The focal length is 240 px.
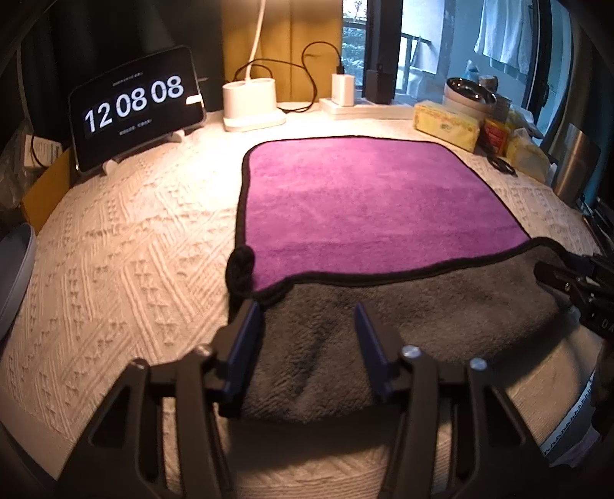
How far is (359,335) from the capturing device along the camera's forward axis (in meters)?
0.10

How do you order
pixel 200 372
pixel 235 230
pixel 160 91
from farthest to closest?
pixel 160 91 → pixel 235 230 → pixel 200 372

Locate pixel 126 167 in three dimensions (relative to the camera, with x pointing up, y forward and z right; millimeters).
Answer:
(125, 273, -277)

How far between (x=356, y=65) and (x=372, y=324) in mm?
2478

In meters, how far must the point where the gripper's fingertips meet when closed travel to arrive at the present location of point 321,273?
0.02

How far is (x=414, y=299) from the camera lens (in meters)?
0.13

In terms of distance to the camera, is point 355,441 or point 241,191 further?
point 241,191

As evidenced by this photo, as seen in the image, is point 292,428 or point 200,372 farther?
point 292,428

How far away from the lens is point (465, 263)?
0.480 feet

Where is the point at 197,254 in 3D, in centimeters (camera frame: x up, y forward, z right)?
(-0.5, 16.4, -8.1)

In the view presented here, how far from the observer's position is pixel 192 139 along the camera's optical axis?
318 mm

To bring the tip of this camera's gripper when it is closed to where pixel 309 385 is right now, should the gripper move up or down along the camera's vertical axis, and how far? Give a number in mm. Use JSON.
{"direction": "down", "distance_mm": 25}

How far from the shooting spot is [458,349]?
9.5 centimetres

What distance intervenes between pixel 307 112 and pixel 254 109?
10.4cm

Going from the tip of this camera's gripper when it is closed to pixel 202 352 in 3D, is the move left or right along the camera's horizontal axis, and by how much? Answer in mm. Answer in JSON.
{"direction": "left", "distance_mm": 35}

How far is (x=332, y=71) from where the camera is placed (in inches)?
14.32

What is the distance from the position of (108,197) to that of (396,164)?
36.6 cm

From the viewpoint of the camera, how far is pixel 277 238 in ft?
0.56

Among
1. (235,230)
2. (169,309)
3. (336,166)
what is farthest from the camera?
(336,166)

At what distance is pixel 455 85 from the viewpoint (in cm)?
33.5

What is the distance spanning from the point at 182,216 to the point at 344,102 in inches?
12.86

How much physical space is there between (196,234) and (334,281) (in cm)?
11.9

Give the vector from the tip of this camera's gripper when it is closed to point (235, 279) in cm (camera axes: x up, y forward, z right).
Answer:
(1.6, 0.9, -4.2)

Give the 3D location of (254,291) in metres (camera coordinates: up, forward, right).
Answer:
(-0.025, 0.135, -0.030)

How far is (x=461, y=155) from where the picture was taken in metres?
0.30

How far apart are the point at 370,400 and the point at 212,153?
31.2cm

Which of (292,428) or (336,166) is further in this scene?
(336,166)
